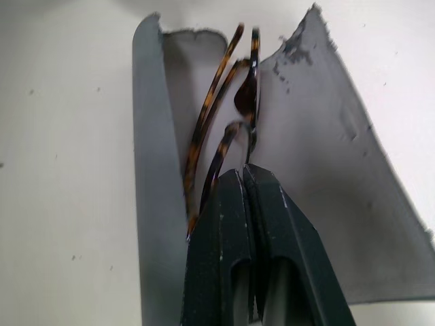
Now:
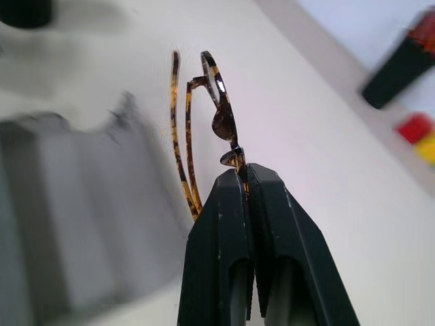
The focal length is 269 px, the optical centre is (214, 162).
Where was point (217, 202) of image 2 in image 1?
on the gripper
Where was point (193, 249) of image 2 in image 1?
on the gripper
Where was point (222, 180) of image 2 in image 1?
on the gripper
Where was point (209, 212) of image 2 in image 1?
on the gripper
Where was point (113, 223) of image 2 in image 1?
hidden
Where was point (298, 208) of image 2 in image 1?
on the gripper
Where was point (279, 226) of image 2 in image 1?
on the gripper
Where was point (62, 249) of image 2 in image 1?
hidden
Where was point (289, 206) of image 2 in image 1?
on the gripper
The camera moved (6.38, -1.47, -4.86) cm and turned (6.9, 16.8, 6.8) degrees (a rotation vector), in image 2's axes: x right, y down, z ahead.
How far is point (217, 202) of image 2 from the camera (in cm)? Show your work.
Same point in image 1: it moves with the camera, so can't triangulate
Depth by eye ≈ 7.2 cm
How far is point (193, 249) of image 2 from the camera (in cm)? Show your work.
Same point in image 1: it moves with the camera, so can't triangulate
Depth by eye ≈ 6.2 cm
